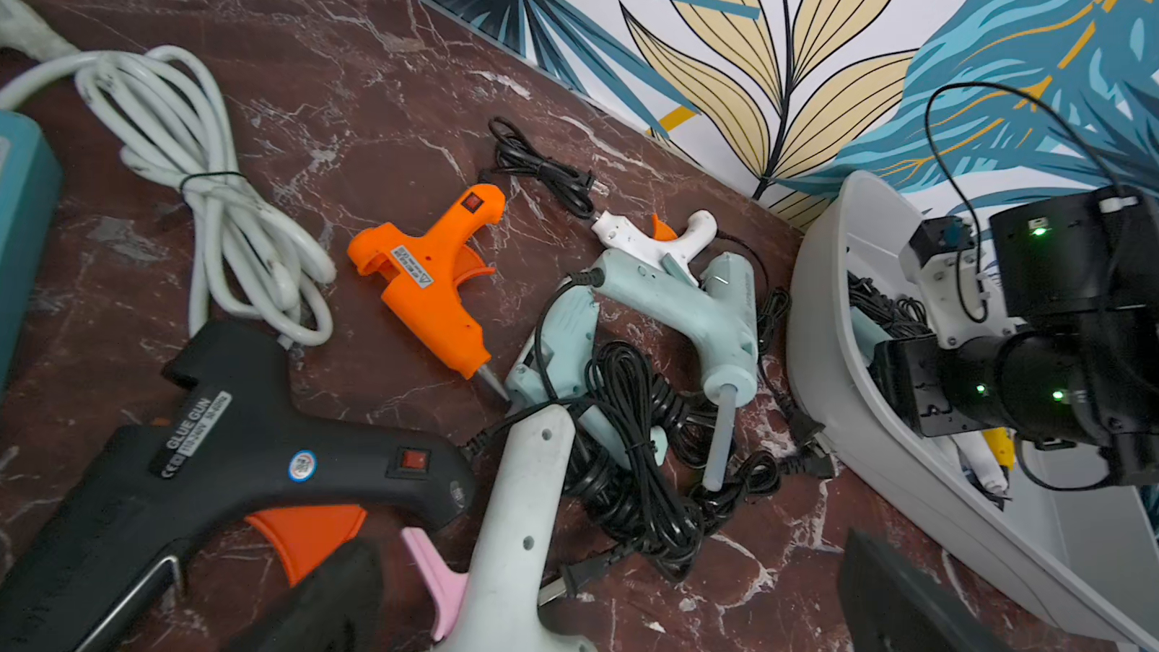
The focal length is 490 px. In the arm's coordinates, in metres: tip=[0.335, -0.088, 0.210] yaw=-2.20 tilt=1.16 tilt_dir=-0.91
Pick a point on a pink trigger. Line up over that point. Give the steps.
Pink trigger: at (445, 588)
Spot straight below the gripper: (386, 607)
Offset right in the picture ≈ 0.018 m
Offset up in the picture ≈ 0.007 m
Picture right, in the arm's axes = (cos(yaw), sin(yaw)) = (cos(-2.20), sin(-2.20)) = (-0.589, -0.808)
Picture up, in the arm's axes = (-sin(yaw), cos(yaw)) = (0.808, -0.589)
Move = offset right × picture right + offset up × picture up = 0.018 × (-0.589, -0.808) + 0.007 × (0.808, -0.589) = (-0.005, -0.019) m
New position = tip + move = (0.335, -0.088) + (-0.005, -0.019) = (0.330, -0.107) m
Distance to move = √((-0.005)² + (-0.019)²) = 0.01965 m
Lined up to begin with (within 0.02 m)? 0.01965 < 0.02, so yes
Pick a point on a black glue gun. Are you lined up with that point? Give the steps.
Black glue gun: at (234, 450)
Spot straight below the gripper: (386, 607)
Offset right in the picture ≈ -0.079 m
Offset up in the picture ≈ 0.048 m
Picture right, in the arm's axes = (cos(yaw), sin(yaw)) = (cos(-2.20), sin(-2.20)) = (-0.589, -0.808)
Picture up, in the arm's axes = (-sin(yaw), cos(yaw)) = (0.808, -0.589)
Move = offset right × picture right + offset up × picture up = -0.079 × (-0.589, -0.808) + 0.048 × (0.808, -0.589) = (0.085, 0.036) m
New position = tip + move = (0.335, -0.088) + (0.085, 0.036) = (0.420, -0.052) m
Distance to move = √(0.085² + 0.036²) = 0.092 m
Lined up (within 0.02 m)? 0.092 ≥ 0.02, so no
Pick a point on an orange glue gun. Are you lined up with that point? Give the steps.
Orange glue gun: at (429, 285)
Spot straight below the gripper: (386, 607)
Offset right in the picture ≈ -0.020 m (measured in the arm's xy plane; from this camera angle, the point appears right of the landing spot)
Offset up in the picture ≈ 0.151 m
Picture right, in the arm's axes = (cos(yaw), sin(yaw)) = (cos(-2.20), sin(-2.20)) = (-0.589, -0.808)
Picture up, in the arm's axes = (-sin(yaw), cos(yaw)) = (0.808, -0.589)
Move = offset right × picture right + offset up × picture up = -0.020 × (-0.589, -0.808) + 0.151 × (0.808, -0.589) = (0.134, -0.073) m
New position = tip + move = (0.335, -0.088) + (0.134, -0.073) = (0.469, -0.161) m
Distance to move = √(0.134² + (-0.073)²) = 0.153 m
Lined up (within 0.02 m)? 0.153 ≥ 0.02, so no
